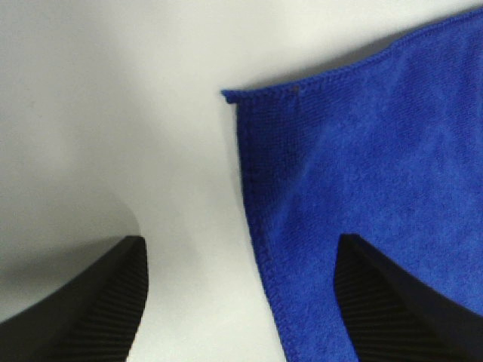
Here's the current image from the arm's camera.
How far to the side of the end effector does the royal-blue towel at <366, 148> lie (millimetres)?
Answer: My estimate is 55 millimetres to the right.
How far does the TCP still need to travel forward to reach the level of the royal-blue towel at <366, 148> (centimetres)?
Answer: Still 4.9 centimetres.
